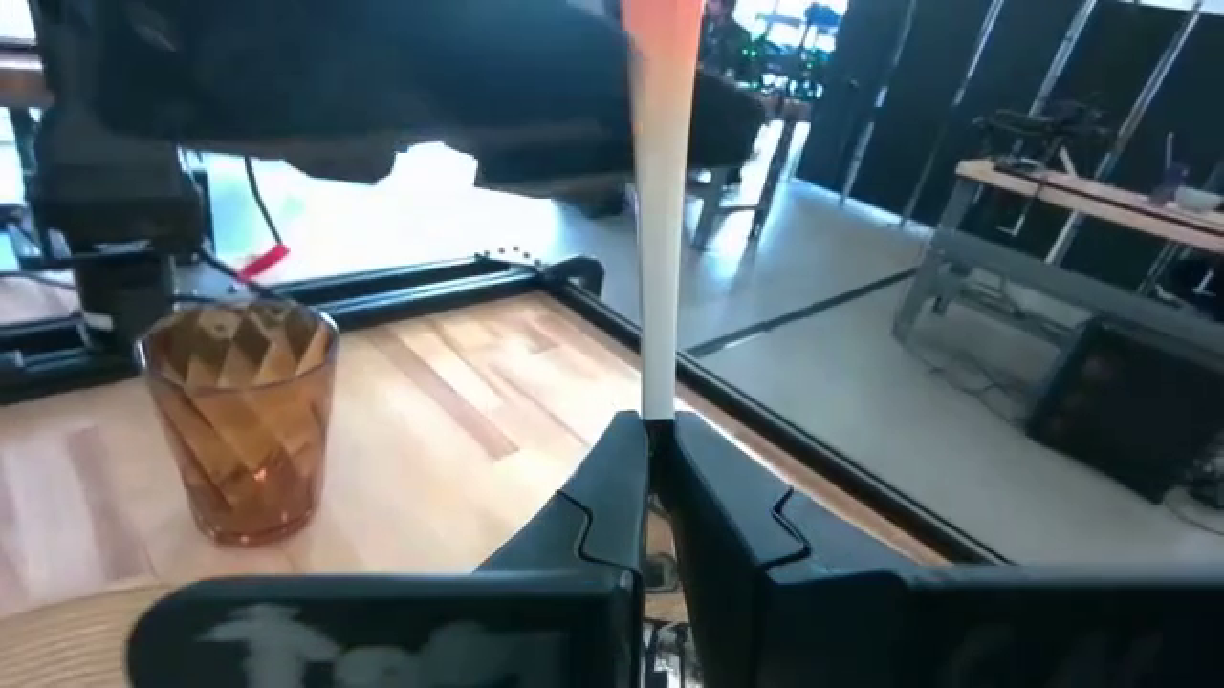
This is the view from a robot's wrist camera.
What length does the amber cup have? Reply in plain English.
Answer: I'd say 0.128m.
